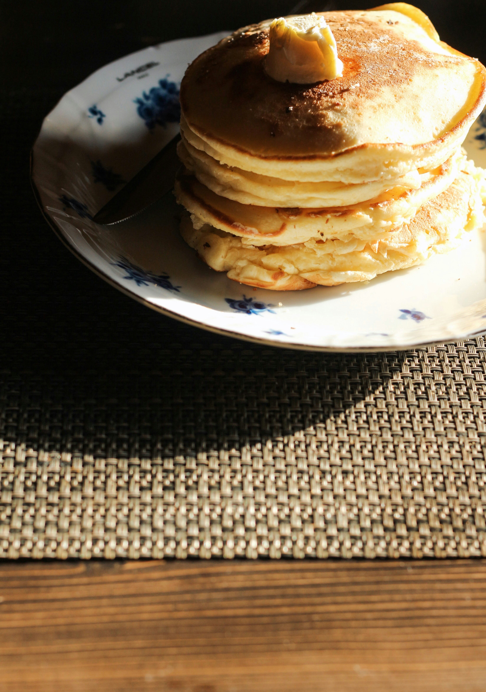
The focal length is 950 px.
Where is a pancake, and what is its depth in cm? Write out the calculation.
Location: (312, 218)
Opposite edges: (194, 220), (449, 185)
Size in pixels = √((449 - 194)² + (220 - 185)²) = 257 px
True size ≈ 9.4 cm
Distance from the camera = focal length × true size / size in pixels = 950 × 9.4 / 257 = 34.7 cm
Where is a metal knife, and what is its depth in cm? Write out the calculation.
Location: (142, 187)
Opposite edges: (103, 225), (180, 138)
Size in pixels = √((180 - 103)² + (225 - 138)²) = 116 px
True size ≈ 4.7 cm
Distance from the camera = focal length × true size / size in pixels = 950 × 4.7 / 116 = 38.5 cm
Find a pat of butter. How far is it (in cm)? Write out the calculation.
Location: (302, 50)
Opposite edges: (270, 37), (342, 66)
Size in pixels = √((342 - 270)² + (66 - 37)²) = 78 px
True size ≈ 2.7 cm
Distance from the camera = focal length × true size / size in pixels = 950 × 2.7 / 78 = 32.9 cm
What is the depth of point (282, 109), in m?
0.334
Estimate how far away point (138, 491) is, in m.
0.307
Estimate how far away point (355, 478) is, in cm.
31.3
